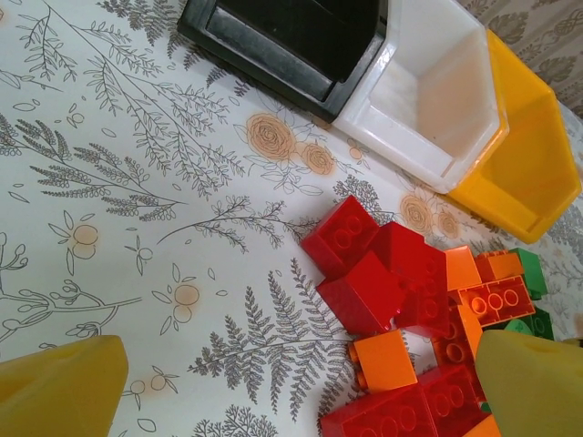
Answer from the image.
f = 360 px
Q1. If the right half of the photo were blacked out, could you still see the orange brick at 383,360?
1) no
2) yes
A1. 1

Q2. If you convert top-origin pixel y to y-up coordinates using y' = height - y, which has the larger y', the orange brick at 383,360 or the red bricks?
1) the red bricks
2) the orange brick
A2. 1

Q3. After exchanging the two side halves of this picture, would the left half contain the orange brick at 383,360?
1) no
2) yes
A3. 2

